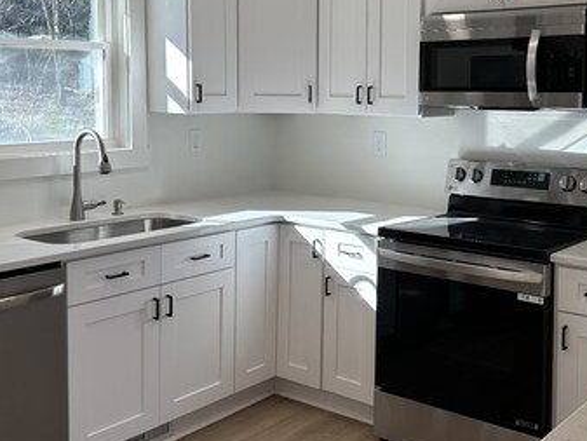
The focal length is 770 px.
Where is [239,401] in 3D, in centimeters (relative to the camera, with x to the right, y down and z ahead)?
(-24, 83, 366)

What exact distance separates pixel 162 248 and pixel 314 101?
3.57ft

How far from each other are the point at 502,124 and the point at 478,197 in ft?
1.15

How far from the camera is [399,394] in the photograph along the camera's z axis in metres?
3.19

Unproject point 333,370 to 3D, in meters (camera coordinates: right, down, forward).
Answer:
(0.18, 0.66, 3.49)

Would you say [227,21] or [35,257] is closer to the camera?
[35,257]

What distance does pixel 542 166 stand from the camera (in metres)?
3.22

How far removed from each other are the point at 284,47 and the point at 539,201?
140 cm

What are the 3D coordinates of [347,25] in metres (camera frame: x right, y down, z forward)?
(0.25, -0.91, 3.51)

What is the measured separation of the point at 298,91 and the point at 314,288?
37.5 inches

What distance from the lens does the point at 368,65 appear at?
346 centimetres

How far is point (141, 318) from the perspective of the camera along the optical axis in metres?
3.08

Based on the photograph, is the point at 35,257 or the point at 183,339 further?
the point at 183,339

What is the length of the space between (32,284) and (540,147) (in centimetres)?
210

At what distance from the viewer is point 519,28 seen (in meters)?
2.86

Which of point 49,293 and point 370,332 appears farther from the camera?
point 370,332

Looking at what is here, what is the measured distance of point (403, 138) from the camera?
3757 mm

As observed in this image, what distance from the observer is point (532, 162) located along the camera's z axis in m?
3.28

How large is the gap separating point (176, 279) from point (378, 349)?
0.88m

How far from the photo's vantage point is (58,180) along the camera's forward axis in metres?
3.42

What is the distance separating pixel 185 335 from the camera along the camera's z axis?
327cm
